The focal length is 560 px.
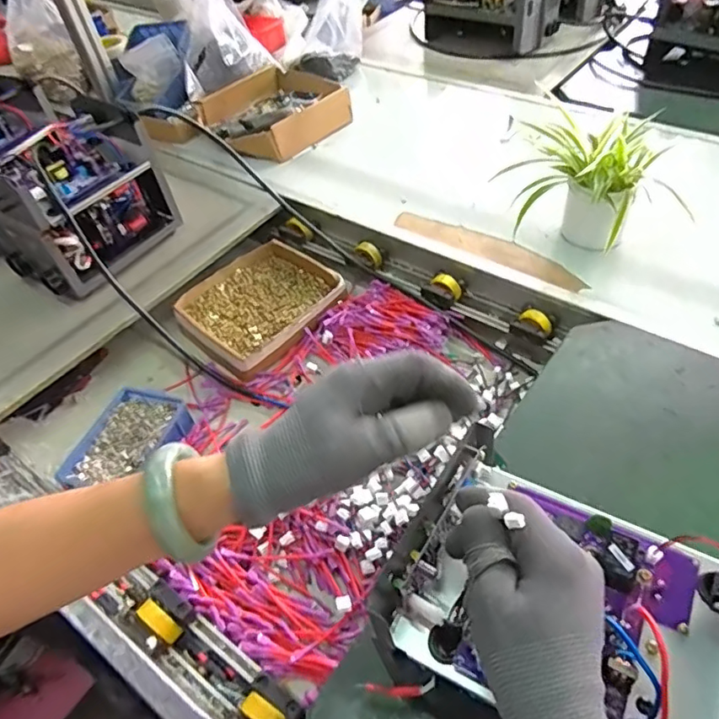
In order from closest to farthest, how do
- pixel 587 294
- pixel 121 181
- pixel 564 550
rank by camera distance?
1. pixel 564 550
2. pixel 587 294
3. pixel 121 181

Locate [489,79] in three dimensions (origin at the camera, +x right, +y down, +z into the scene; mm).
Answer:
(292, -626, 1214)

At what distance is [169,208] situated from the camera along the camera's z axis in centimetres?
96.6

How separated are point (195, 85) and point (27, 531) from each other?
1.093m

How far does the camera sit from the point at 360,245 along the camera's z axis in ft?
2.972

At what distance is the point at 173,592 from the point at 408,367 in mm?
417

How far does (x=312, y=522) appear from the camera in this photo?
0.635 m

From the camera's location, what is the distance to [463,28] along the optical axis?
1323 millimetres

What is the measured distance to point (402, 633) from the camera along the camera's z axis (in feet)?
1.228

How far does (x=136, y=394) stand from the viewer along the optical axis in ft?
2.533

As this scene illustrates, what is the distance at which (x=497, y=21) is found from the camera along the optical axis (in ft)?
4.244

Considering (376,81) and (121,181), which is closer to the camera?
(121,181)

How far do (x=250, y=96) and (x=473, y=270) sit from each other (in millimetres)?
707

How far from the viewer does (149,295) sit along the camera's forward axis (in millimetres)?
872

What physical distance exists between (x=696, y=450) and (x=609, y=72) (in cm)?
96.1

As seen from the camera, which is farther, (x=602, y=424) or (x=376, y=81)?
(x=376, y=81)

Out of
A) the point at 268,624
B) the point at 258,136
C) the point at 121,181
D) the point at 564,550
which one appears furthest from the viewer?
the point at 258,136

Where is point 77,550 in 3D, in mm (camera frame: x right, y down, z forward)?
(-161, 110, 338)

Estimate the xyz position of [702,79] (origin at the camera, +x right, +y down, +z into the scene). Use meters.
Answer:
(0.725, -0.592, 1.113)

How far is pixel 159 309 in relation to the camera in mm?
916

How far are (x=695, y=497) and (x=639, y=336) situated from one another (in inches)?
8.65

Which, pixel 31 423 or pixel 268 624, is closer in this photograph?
pixel 268 624

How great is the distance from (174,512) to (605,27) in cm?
151.3
